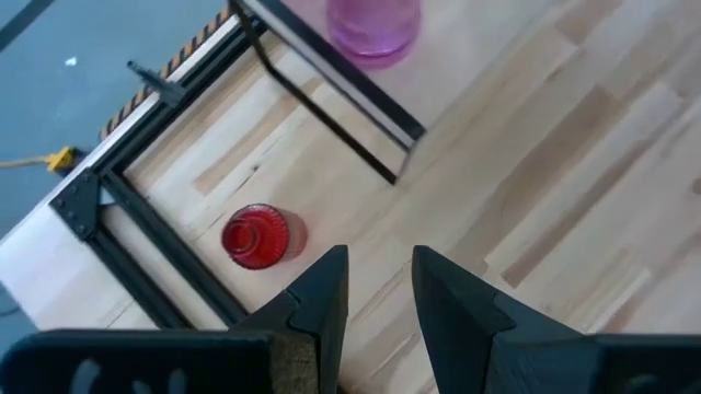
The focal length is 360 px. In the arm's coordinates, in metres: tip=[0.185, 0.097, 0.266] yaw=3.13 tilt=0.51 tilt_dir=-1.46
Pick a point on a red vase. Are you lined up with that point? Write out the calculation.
Red vase: pixel (264, 234)
Where the gripper would land: (381, 256)
Error right in the image ≈ -0.096 m
Error up in the image ≈ 0.019 m
Image right, in the arm's axes = (cos(yaw), sin(yaw)) = (cos(3.13), sin(3.13)) = (-1.000, 0.012)
Image up, in the arm's axes = (-sin(yaw), cos(yaw)) = (-0.012, -1.000)
Move = error right × image right + error up × image up = -0.096 × (-1.000, 0.012) + 0.019 × (-0.012, -1.000) = (0.096, -0.020) m
Target = tip + move = (0.185, 0.097) + (0.096, -0.020) = (0.281, 0.077) m
Distance to move = √(0.096² + (-0.020)²) = 0.098 m
Lined up (within 0.02 m)? 0.098 ≥ 0.02, so no
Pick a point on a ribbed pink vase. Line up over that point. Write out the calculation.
Ribbed pink vase: pixel (374, 25)
Where the gripper would land: (381, 256)
Error right in the image ≈ -0.004 m
Error up in the image ≈ 0.138 m
Image right, in the arm's axes = (cos(yaw), sin(yaw)) = (cos(3.13), sin(3.13)) = (-1.000, 0.012)
Image up, in the arm's axes = (-sin(yaw), cos(yaw)) = (-0.012, -1.000)
Move = error right × image right + error up × image up = -0.004 × (-1.000, 0.012) + 0.138 × (-0.012, -1.000) = (0.002, -0.138) m
Target = tip + move = (0.185, 0.097) + (0.002, -0.138) = (0.187, -0.041) m
Distance to move = √(0.002² + (-0.138)²) = 0.138 m
Lined up to begin with (within 0.02 m)? 0.138 ≥ 0.02, so no
